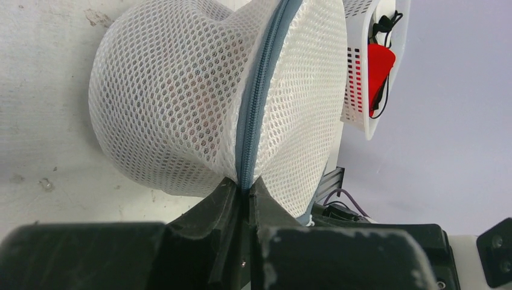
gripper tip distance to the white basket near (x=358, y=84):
36 cm.
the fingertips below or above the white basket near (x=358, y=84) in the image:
Below.
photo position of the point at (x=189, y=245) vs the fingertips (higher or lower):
Lower.
